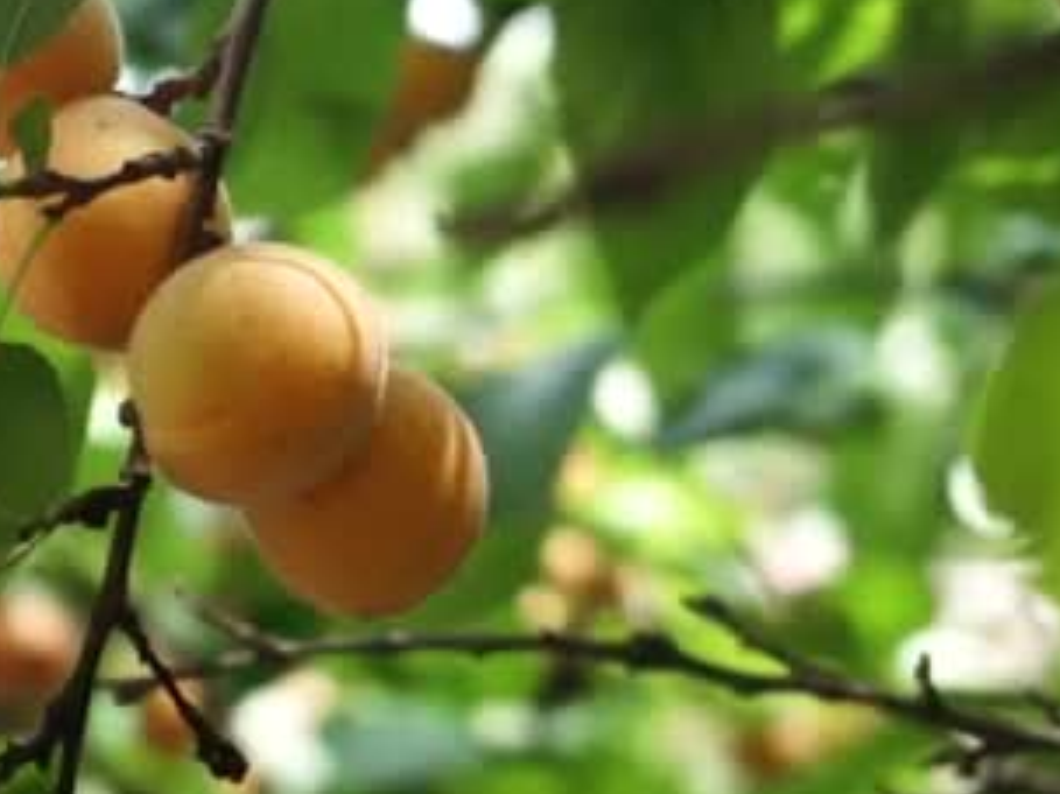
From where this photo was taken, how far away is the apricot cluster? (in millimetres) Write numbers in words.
six hundred sixty-four millimetres
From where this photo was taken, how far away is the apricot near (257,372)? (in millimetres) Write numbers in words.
six hundred sixty-one millimetres
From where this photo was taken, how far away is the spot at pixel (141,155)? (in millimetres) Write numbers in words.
six hundred ninety millimetres
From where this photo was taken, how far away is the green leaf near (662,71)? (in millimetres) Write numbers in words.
eight hundred sixty-five millimetres
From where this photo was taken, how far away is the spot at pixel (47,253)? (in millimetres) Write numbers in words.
six hundred ninety-six millimetres
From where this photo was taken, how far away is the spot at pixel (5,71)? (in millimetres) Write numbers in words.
seven hundred three millimetres
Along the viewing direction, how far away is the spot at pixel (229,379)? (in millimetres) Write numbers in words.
six hundred sixty-one millimetres
